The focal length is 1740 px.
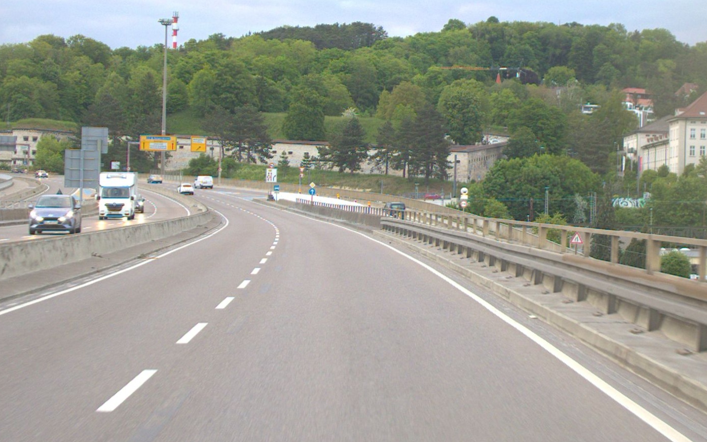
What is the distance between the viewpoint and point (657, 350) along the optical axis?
15.6 m

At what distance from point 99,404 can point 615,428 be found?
3.85m

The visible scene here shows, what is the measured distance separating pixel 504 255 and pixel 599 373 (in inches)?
780

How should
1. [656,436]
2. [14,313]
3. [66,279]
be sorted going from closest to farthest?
[656,436]
[14,313]
[66,279]

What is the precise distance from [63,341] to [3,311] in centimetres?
520

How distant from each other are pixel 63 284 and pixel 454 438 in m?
19.7

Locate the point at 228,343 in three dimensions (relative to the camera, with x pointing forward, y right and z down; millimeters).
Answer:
(18087, -1297, 1272)

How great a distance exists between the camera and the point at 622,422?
11.9 meters

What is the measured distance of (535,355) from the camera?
17.0m

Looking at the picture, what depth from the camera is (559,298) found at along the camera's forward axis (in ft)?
77.1

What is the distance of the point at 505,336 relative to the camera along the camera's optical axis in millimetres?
19480

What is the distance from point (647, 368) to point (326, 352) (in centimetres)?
354

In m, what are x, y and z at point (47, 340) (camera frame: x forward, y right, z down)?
(18.75, -3.30, 1.28)

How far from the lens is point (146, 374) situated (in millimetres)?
14986

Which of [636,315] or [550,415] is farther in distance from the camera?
[636,315]

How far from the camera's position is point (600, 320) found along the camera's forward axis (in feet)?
63.7

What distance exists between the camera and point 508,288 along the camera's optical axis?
28.9 m

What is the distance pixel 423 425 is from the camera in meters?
11.6

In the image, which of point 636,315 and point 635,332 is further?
point 636,315

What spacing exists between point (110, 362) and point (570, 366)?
4237 millimetres

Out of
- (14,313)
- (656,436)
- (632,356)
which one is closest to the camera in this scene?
(656,436)

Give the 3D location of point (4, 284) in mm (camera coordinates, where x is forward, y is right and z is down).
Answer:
(27438, -5511, 995)
